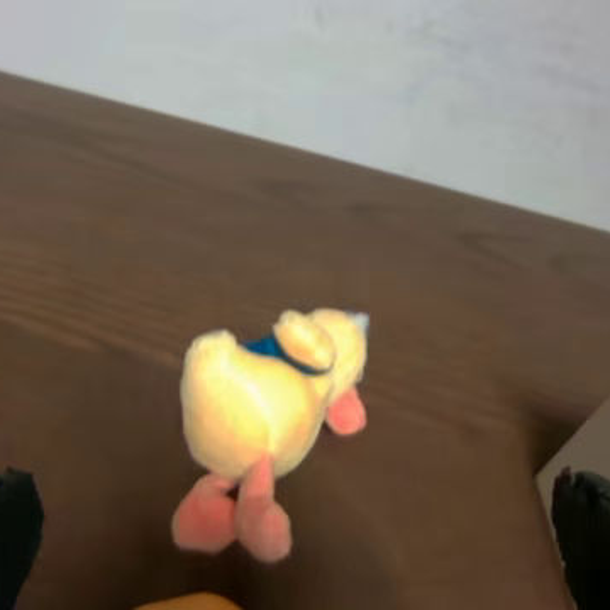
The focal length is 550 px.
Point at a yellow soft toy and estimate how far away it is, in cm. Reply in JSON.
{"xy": [266, 387], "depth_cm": 24.3}
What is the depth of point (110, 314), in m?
0.34
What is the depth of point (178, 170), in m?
0.50
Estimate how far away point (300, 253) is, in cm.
44.2
